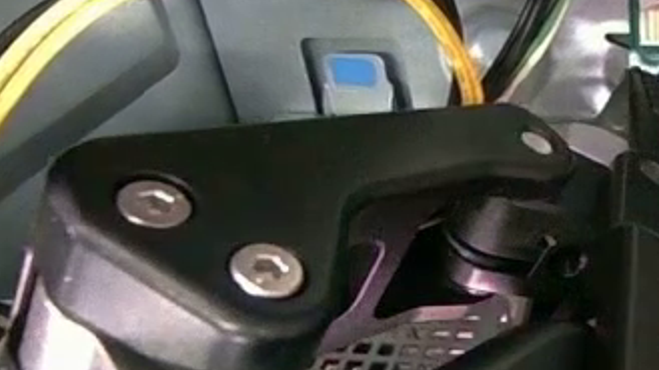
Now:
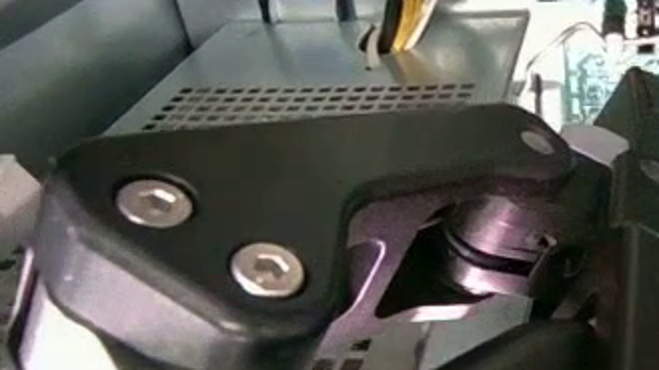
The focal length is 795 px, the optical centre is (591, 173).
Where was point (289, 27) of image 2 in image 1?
hidden
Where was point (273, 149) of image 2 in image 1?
on the gripper
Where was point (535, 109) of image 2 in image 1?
hidden
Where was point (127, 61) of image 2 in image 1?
hidden
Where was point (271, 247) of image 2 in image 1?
on the gripper
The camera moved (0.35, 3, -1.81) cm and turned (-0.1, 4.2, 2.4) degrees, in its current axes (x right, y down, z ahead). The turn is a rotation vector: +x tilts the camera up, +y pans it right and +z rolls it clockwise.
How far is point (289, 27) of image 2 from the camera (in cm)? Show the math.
Match in image 1: hidden, so can't triangulate
Estimated depth ~ 21.7 cm
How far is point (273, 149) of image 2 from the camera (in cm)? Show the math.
Match in image 1: it moves with the camera, so can't triangulate
Estimated depth ~ 8.6 cm
